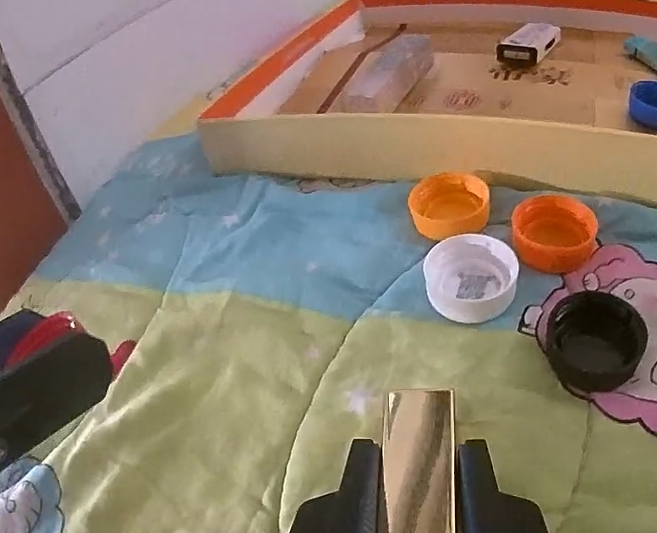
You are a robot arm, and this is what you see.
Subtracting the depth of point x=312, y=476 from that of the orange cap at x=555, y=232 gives 3.9 centimetres.
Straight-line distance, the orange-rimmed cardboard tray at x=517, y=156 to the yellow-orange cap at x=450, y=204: 3.3 centimetres.
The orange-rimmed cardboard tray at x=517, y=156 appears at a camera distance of 19.2 centimetres.
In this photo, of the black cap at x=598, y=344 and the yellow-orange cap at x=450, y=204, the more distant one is the yellow-orange cap.
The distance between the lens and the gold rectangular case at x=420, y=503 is 10.5 centimetres.
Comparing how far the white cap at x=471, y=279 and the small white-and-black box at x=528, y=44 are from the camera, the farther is the small white-and-black box.
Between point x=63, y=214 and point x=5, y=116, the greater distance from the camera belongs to point x=63, y=214.
